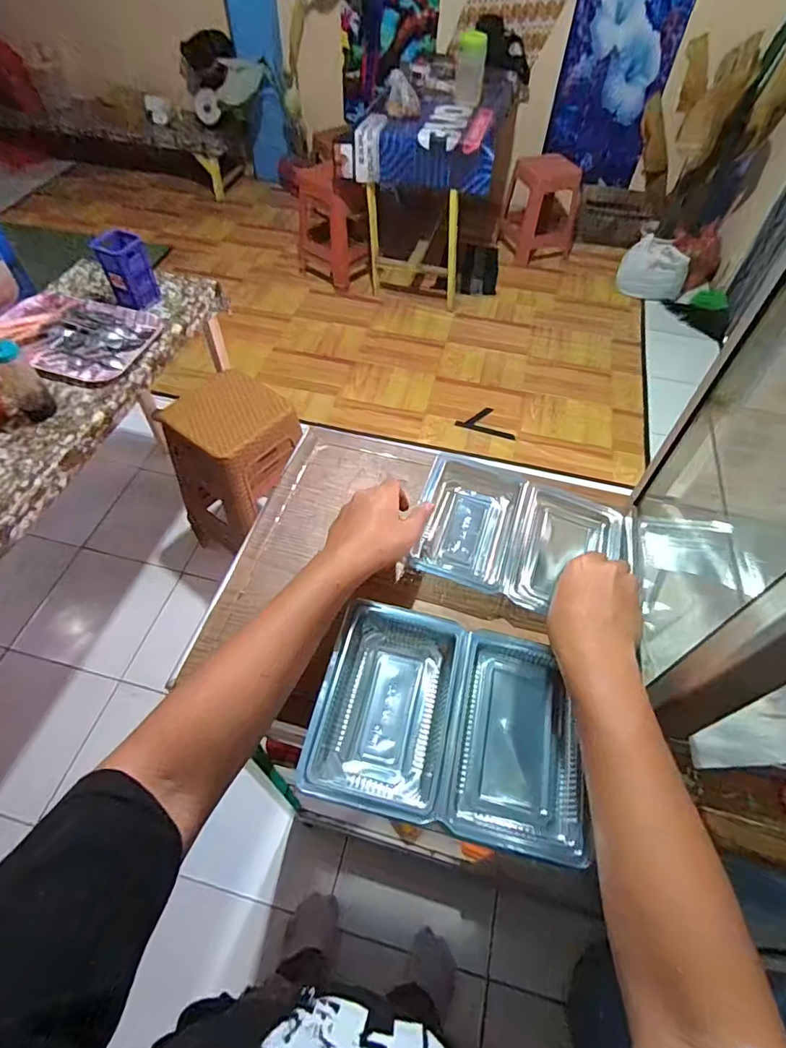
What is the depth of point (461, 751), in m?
0.460
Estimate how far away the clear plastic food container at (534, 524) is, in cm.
62.9
